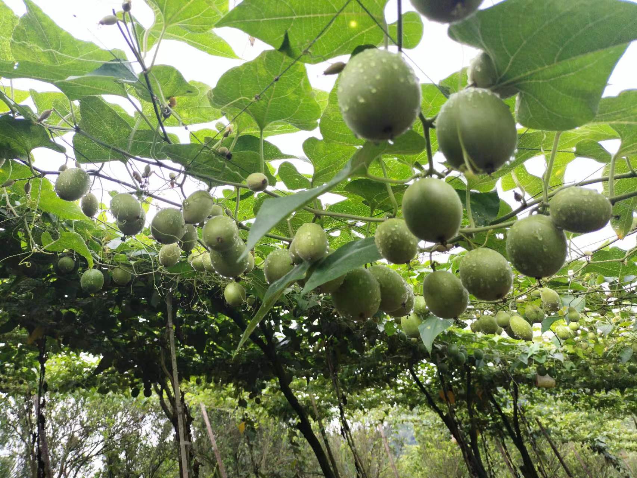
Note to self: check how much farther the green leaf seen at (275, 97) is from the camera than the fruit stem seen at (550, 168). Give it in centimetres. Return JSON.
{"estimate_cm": 7.7}
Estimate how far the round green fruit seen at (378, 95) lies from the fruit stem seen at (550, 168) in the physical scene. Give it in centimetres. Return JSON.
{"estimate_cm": 21.2}
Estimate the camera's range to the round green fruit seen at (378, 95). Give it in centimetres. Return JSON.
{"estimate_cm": 33.0}
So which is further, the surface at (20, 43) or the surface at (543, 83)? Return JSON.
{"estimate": "surface at (20, 43)"}
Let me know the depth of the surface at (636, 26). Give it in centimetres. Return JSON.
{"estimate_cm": 32.9}
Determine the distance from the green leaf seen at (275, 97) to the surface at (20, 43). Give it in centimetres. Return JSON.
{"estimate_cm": 26.3}
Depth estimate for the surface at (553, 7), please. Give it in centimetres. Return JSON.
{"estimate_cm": 34.0}
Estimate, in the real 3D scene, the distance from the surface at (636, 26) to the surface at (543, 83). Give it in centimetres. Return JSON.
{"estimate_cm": 6.0}
